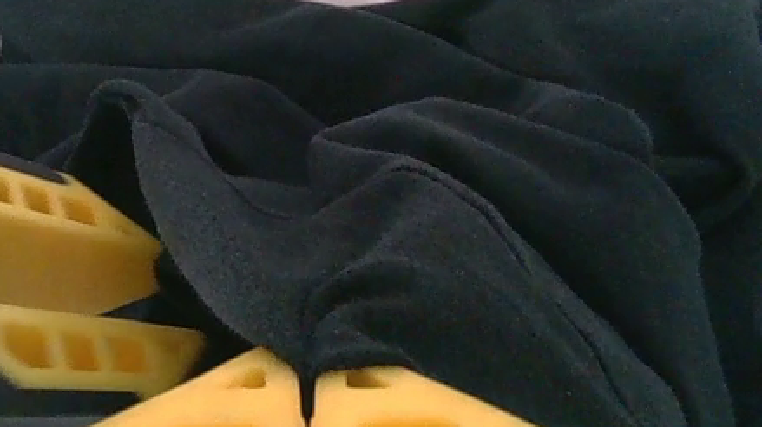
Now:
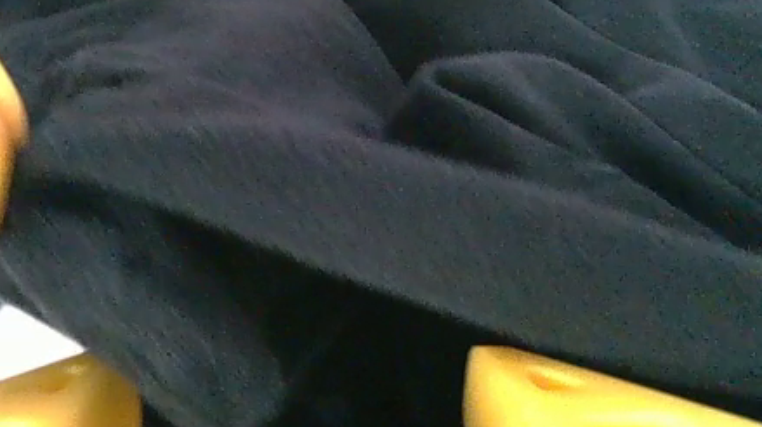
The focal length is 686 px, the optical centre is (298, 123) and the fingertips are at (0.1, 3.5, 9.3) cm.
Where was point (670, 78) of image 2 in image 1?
[550, 93]
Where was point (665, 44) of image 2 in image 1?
[547, 58]
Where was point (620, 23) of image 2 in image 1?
[509, 50]
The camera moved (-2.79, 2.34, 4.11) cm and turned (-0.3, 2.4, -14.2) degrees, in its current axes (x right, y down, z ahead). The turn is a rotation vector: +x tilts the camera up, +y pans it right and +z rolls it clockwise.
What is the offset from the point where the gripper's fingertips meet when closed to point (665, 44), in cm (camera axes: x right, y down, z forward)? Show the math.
In image 1: (547, 58)
Lens distortion: small
Corrected for the turn = (547, 58) rotated by (0.3, -2.4, 14.2) degrees = (524, 114)
Parallax in x = 524 - 665 = -141 px
Pixels from centre = 524 - 298 = 226 px
Depth = (focal length * move right - pixels from centre * move ahead) / parallax = (686 * (-2.79) - 226 * 4.11) / (-141) = (-1913.94 - 928.86) / (-141) = -2842.8 / (-141) = 20.2 cm
Right of the camera ~ 11.0 cm
Down from the camera ~ -2.4 cm
From the fingertips = (right, down, depth) - fingertips = (11.0, -2.4, 20.2) - (0.1, 3.5, 9.3) = (10.9, -5.9, 10.9) cm
Between the fingers? no
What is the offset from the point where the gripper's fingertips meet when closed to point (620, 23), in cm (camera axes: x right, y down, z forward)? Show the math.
In image 1: (509, 50)
Lens distortion: small
Corrected for the turn = (509, 50) rotated by (0.3, -2.4, 14.2) degrees = (490, 97)
Parallax in x = 490 - 620 = -130 px
Pixels from centre = 490 - 298 = 192 px
Depth = (focal length * move right - pixels from centre * move ahead) / parallax = (686 * (-2.79) - 192 * 4.11) / (-130) = (-1913.94 - 789.12) / (-130) = -2703.06 / (-130) = 20.8 cm
Right of the camera = (x - centre x) * depth / focal length = (620 - 298) * 20.8 / 686 = 9.8 cm
Down from the camera = (y - centre y) * depth / focal length = (23 - 123) * 20.8 / 686 = -3.0 cm
From the fingertips = (right, down, depth) - fingertips = (9.8, -3.0, 20.8) - (0.1, 3.5, 9.3) = (9.7, -6.5, 11.5) cm
Between the fingers? no
